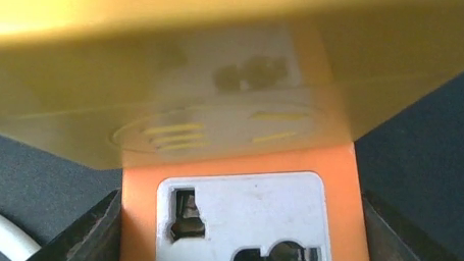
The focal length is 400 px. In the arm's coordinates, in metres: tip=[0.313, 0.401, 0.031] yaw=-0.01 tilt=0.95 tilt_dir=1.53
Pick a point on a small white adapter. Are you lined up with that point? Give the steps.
Small white adapter: at (244, 239)
Where the gripper would land if lowered straight down: (244, 211)
Error right in the image ≈ -0.001 m
Error up in the image ≈ -0.008 m
Image right, in the arm's axes = (cos(yaw), sin(yaw)) = (cos(-0.01), sin(-0.01)) = (1.000, -0.010)
Image up, in the arm's axes = (-sin(yaw), cos(yaw)) = (0.010, 1.000)
Move = error right · image right + error up · image up = -0.001 · (1.000, -0.010) + (-0.008) · (0.010, 1.000) = (-0.001, -0.008) m
New position = tip + move = (0.313, 0.401) + (-0.001, -0.008) = (0.312, 0.393) m
Distance to move = √((-0.001)² + (-0.008)²) = 0.008 m
Lined up (within 0.02 m)? 0.008 < 0.02, so yes
